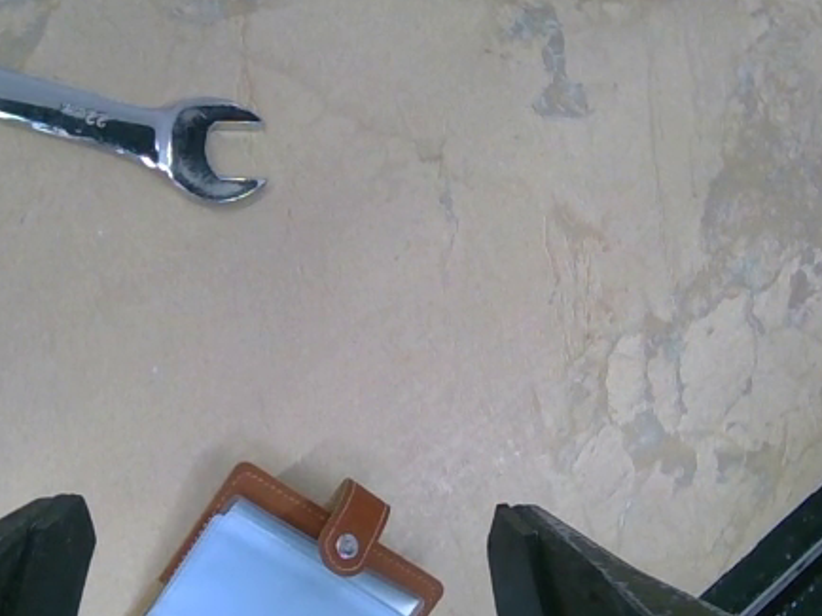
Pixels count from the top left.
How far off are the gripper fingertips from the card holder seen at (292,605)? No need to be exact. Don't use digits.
Nineteen centimetres
